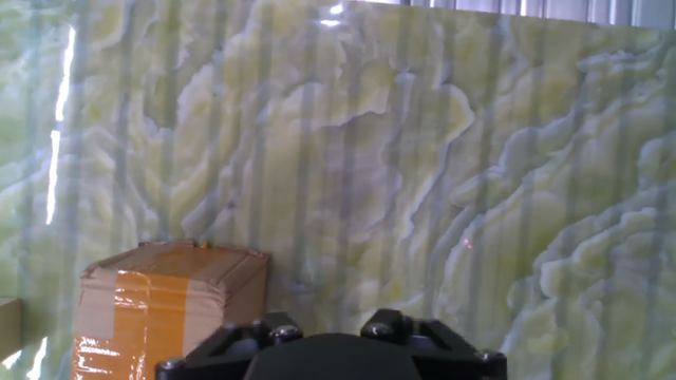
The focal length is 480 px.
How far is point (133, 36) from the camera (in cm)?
40.7
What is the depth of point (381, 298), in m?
0.418
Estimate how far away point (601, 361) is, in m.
0.422
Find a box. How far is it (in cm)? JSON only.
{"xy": [170, 289], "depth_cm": 30.1}
